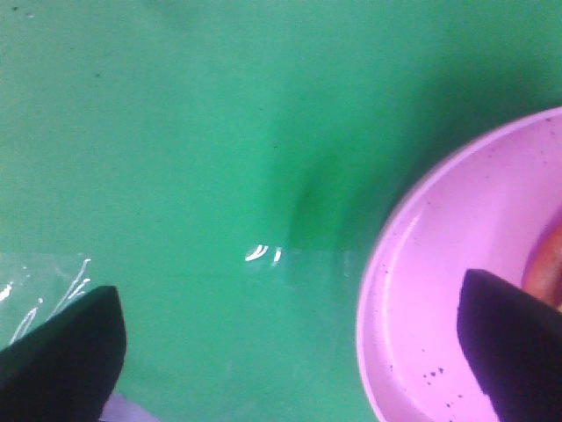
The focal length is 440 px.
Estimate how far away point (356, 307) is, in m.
0.237
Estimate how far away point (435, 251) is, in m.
0.225
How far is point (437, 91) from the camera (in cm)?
21.1
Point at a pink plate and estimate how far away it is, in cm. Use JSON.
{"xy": [479, 213], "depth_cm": 22.0}
